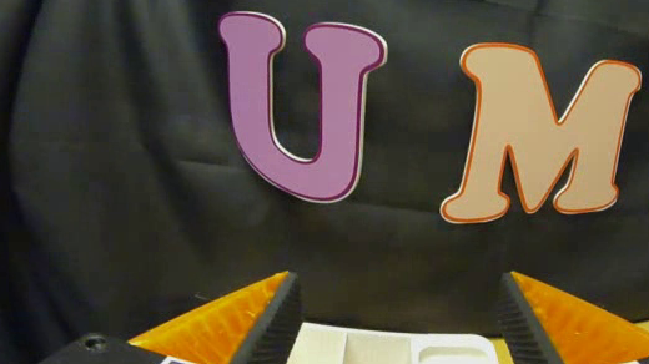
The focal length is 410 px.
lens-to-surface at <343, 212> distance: 646 millimeters
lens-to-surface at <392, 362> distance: 479 millimeters
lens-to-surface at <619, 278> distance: 620 millimeters
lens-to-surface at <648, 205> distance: 563 millimeters
